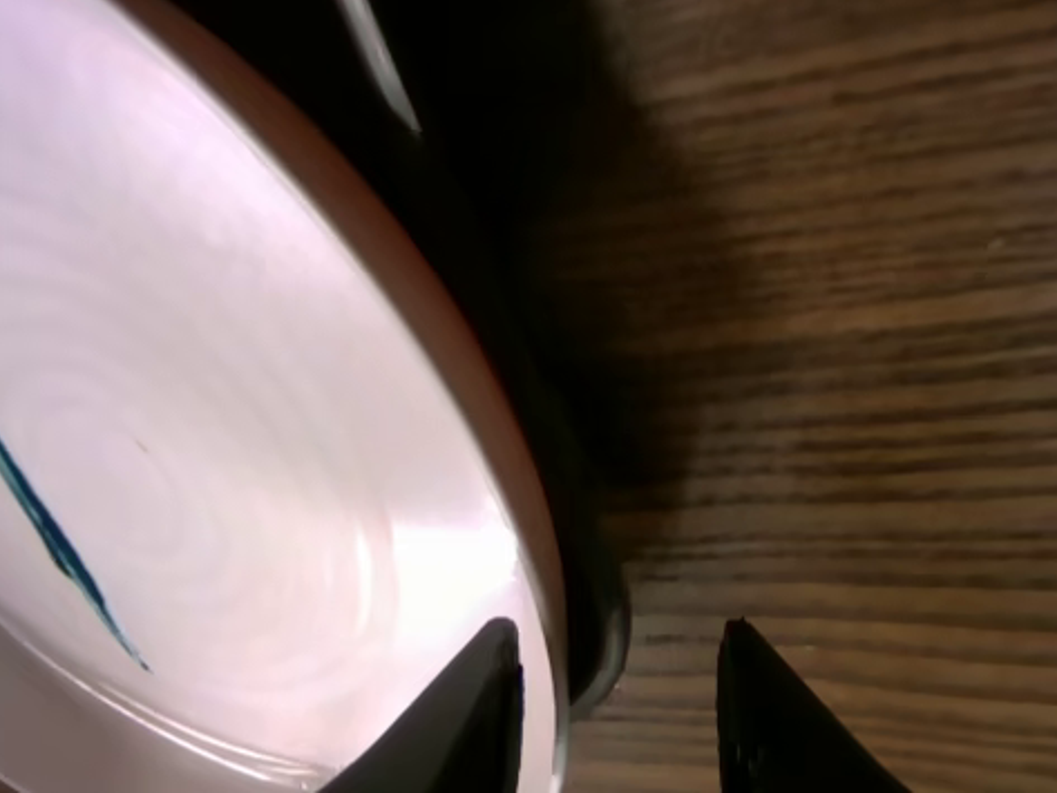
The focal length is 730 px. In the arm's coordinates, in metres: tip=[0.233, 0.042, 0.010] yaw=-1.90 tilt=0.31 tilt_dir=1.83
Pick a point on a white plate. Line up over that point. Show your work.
White plate: pixel (231, 526)
Where the gripper would land: (657, 529)
Error right in the image ~ -0.077 m
Error up in the image ~ -0.013 m
Image right, in the arm's axes = (cos(yaw), sin(yaw)) = (cos(-1.90), sin(-1.90)) = (-0.323, -0.946)
Image up, in the arm's axes = (-sin(yaw), cos(yaw)) = (0.946, -0.323)
Move = error right * image right + error up * image up = -0.077 * (-0.323, -0.946) + (-0.013) * (0.946, -0.323) = (0.013, 0.077) m
Target = tip + move = (0.233, 0.042) + (0.013, 0.077) = (0.246, 0.119) m
Length of the move = sqrt(0.013**2 + 0.077**2) = 0.078 m
Already lined up (within 0.02 m)? 0.078 >= 0.02, so no
